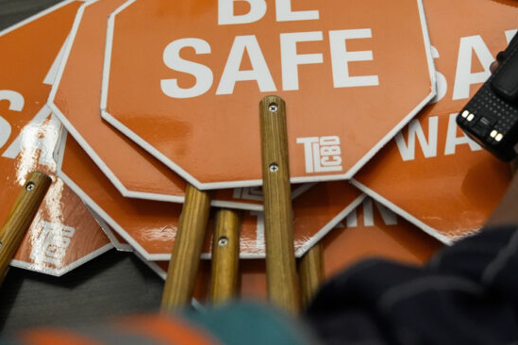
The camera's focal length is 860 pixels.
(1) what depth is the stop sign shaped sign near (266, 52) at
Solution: I'd estimate 98.3 centimeters.
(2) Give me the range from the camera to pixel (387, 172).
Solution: Depth: 93.6 centimeters.
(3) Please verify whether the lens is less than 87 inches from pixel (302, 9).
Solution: Yes.
